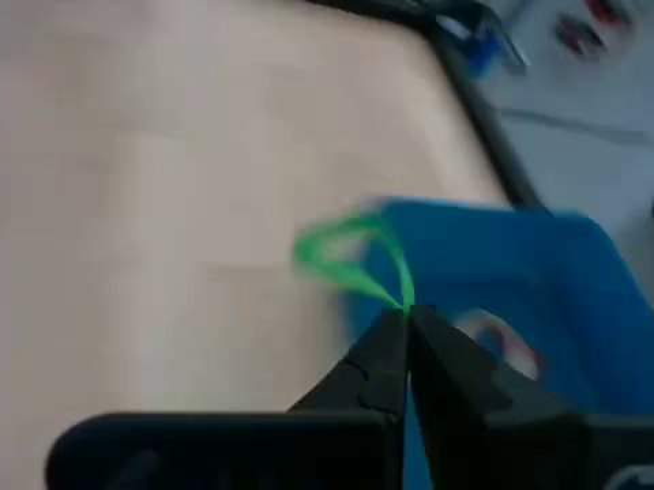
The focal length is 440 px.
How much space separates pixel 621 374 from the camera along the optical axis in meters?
0.268

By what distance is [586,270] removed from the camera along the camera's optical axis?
299 mm

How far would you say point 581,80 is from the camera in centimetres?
256.6

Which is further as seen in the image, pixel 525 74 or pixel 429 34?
pixel 525 74

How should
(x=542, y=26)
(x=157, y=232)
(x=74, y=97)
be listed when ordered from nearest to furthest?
(x=157, y=232) → (x=74, y=97) → (x=542, y=26)

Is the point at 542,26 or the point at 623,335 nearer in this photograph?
the point at 623,335

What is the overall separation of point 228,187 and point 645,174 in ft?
8.870

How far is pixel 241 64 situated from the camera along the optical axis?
1.194 feet

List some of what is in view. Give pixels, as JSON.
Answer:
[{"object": "green rubber band", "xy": [349, 255]}]

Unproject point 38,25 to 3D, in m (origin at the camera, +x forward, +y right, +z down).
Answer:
(0.311, -0.193, -0.148)

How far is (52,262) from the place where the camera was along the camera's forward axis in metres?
0.230

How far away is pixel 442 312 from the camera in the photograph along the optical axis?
0.965 feet

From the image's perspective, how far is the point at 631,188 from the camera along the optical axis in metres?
2.140

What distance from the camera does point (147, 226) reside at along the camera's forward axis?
258 millimetres

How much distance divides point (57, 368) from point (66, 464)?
7.79 inches

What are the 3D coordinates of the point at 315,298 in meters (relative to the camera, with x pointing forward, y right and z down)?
(0.269, -0.006, 0.033)

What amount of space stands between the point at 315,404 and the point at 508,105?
2.331 meters

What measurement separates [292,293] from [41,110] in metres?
0.185
